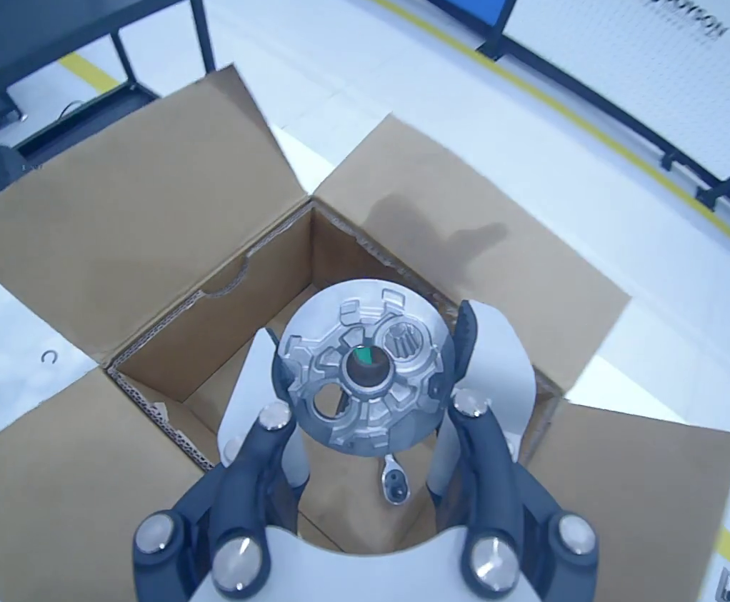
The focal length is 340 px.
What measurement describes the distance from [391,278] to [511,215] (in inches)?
5.17

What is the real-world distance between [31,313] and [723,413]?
6.781ft

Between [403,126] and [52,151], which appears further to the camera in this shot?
[52,151]

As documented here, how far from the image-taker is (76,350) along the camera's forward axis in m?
0.406

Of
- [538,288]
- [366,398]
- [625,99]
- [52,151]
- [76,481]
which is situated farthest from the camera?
[625,99]

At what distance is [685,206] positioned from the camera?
172.8 centimetres

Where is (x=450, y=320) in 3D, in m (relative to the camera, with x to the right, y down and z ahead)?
(0.077, 0.024, 0.322)

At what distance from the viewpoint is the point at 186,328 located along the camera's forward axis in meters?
0.304

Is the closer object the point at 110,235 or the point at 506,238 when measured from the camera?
the point at 110,235

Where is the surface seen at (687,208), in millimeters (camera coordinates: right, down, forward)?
(1739, -498, 1722)

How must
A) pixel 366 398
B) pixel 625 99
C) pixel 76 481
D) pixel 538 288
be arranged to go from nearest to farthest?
pixel 366 398 < pixel 76 481 < pixel 538 288 < pixel 625 99

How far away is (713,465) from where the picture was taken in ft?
0.610

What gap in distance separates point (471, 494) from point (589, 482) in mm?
223

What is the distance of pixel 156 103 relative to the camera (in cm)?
25.7

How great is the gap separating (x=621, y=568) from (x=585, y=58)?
8.000ft

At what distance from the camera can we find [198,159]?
0.904ft

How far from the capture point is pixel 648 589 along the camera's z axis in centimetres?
15.8

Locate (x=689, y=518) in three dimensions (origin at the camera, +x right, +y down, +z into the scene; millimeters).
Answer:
(187, 125, 173)

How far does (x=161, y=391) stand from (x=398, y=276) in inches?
9.94

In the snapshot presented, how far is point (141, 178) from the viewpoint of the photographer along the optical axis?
25.4 cm

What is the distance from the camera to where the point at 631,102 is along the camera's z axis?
5.875ft

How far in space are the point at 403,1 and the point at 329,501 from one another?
2.670 m

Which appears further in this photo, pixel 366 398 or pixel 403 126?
pixel 403 126
